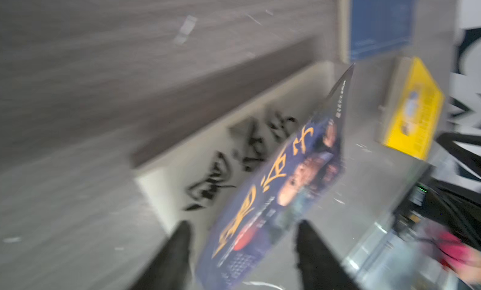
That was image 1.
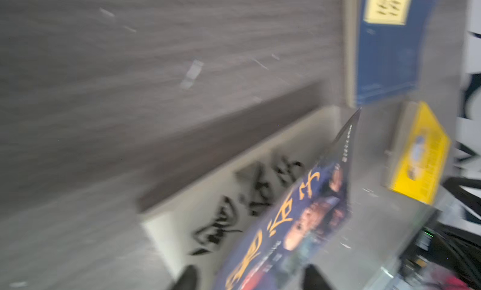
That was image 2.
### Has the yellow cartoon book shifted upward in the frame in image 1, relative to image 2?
Yes.

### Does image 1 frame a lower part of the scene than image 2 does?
Yes.

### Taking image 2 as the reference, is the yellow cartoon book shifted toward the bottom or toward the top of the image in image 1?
Toward the top.

